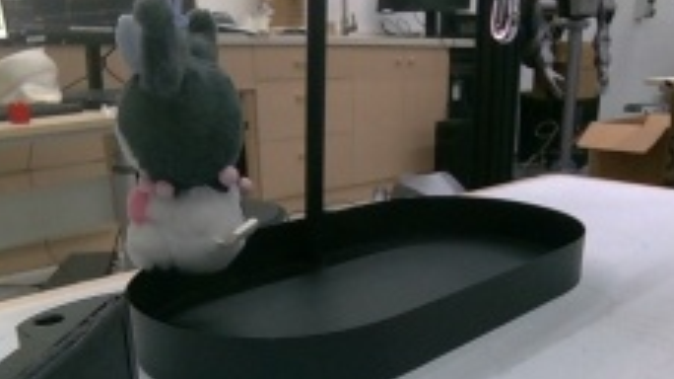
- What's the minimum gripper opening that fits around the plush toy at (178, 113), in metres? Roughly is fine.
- about 0.06 metres
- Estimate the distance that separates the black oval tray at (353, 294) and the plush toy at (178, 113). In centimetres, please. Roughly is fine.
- about 14 centimetres
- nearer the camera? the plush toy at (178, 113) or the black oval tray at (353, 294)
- the plush toy
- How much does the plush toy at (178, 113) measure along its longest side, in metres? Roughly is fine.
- about 0.12 metres
